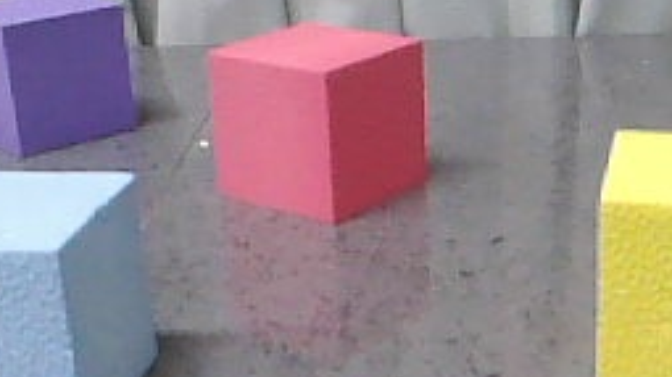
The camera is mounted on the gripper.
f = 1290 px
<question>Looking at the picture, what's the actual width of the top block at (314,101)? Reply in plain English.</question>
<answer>Approximately 8.4 cm.</answer>
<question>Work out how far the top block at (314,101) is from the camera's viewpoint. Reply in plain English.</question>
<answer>The top block at (314,101) sits about 47.8 cm away.</answer>
